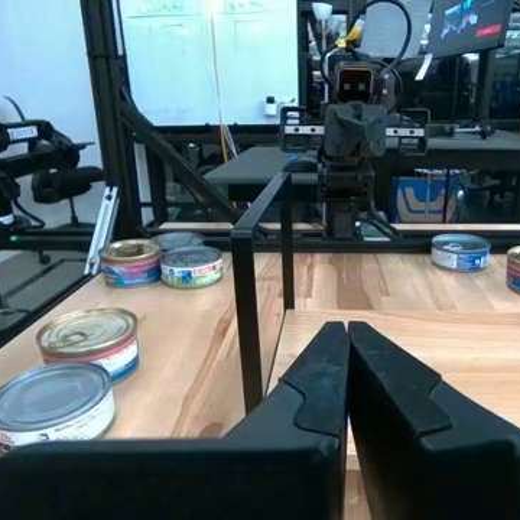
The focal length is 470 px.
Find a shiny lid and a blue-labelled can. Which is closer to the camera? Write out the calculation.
Shiny lid: pixel (55, 392), depth ≈ 35.7 cm
Blue-labelled can: pixel (460, 250), depth ≈ 68.1 cm
Depths: 35.7 < 68.1
Closer: shiny lid
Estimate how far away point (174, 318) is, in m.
0.547
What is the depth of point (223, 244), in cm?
78.2
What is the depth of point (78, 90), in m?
2.972
